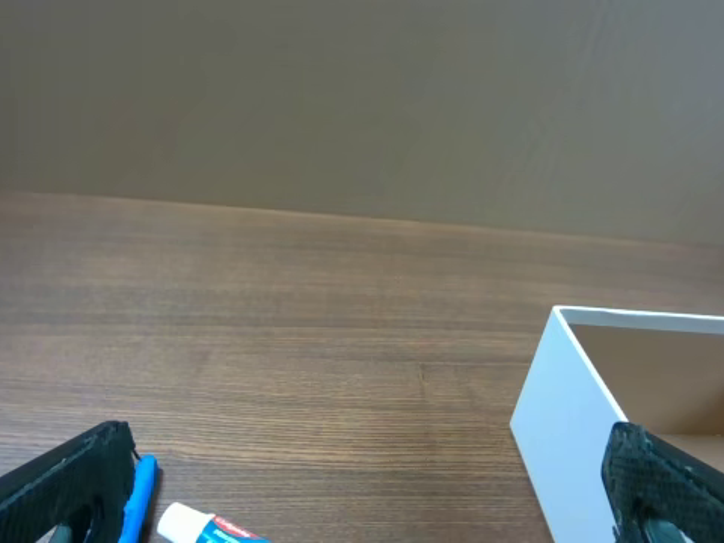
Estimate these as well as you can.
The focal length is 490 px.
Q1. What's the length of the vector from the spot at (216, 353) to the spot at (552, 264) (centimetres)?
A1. around 38.8 cm

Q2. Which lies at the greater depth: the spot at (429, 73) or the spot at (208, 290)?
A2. the spot at (429, 73)

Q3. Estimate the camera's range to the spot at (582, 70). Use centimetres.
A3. around 53.7 cm

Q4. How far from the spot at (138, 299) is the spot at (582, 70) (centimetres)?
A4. around 51.7 cm

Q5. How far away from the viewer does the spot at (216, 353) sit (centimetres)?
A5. around 37.4 cm

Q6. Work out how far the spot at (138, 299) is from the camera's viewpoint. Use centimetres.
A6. around 42.4 cm

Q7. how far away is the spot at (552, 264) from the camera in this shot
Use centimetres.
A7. around 56.3 cm

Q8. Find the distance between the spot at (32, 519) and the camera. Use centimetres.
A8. around 6.9 cm

